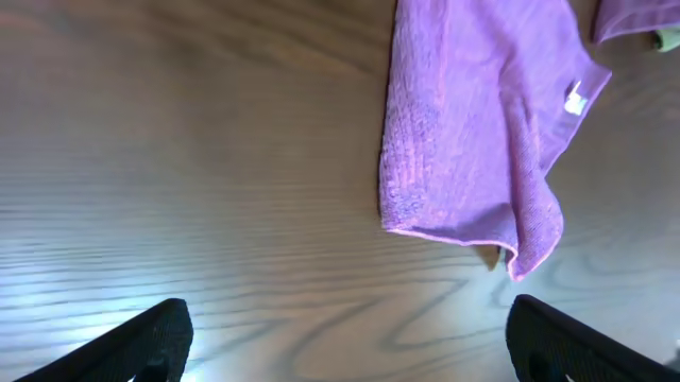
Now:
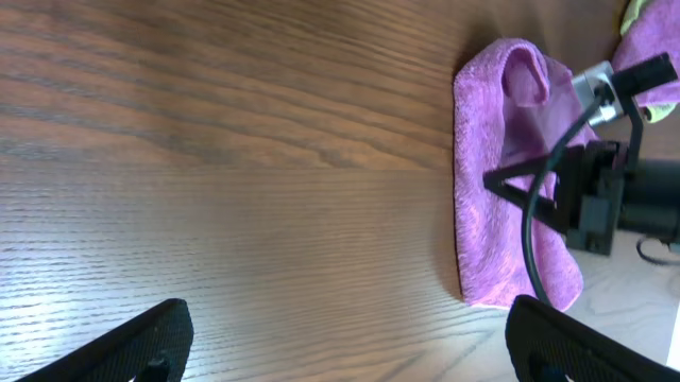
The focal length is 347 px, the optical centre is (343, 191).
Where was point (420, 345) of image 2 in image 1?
[373, 289]
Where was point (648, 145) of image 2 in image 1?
[659, 78]
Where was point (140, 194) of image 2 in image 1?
out of view
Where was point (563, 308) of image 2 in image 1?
[547, 251]
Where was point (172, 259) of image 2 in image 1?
[22, 155]
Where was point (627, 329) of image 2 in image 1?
[635, 291]
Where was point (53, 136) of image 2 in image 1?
out of view
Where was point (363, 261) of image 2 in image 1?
[290, 181]
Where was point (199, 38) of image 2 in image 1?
out of view
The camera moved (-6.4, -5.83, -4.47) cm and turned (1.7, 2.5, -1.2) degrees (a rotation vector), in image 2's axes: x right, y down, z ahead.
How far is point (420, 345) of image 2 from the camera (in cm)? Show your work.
Same point in image 1: (373, 289)
Lens distortion: small
Without the rotation = (373, 289) rotated by (-1.7, -2.5, 1.2) degrees = (356, 300)
Parallax in x = 356 - 420 = -64 px
Pixels from centre = 356 - 343 = 13 px
Depth = (focal length * move right - pixels from centre * move ahead) / parallax = (347 * (-6.4) - 13 * (-4.47)) / (-64) = (-2220.8 - (-58.11)) / (-64) = -2162.69 / (-64) = 33.8 cm
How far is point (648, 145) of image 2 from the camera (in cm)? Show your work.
Same point in image 1: (659, 78)
Lens distortion: small
Without the rotation = (659, 78) rotated by (-1.7, -2.5, 1.2) degrees = (632, 99)
Parallax in y = 99 - 145 = -46 px
Pixels from centre = 99 - 191 = -92 px
Depth = (focal length * move down - pixels from centre * move ahead) / parallax = (347 * (-5.83) - (-92) * (-4.47)) / (-46) = (-2023.01 - 411.24) / (-46) = -2434.25 / (-46) = 52.9 cm
